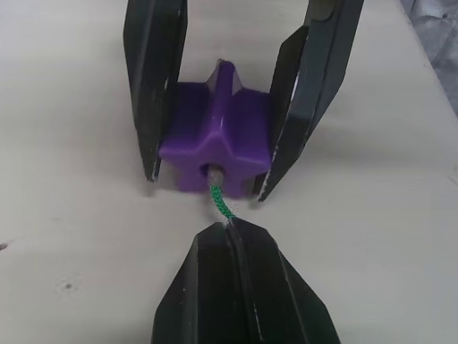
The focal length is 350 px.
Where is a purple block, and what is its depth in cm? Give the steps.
Position in the image: (220, 117)
Opposite edges: (172, 122), (267, 133)
Size in pixels = √((267 − 172)² + (133 − 122)²) = 96 px
Real size ≈ 2.8 cm
Depth = focal length × real size ÷ size in pixels = 350 × 2.8 ÷ 96 = 10.2 cm
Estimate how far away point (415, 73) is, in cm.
14.9
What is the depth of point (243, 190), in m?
0.109
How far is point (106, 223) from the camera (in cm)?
10.2
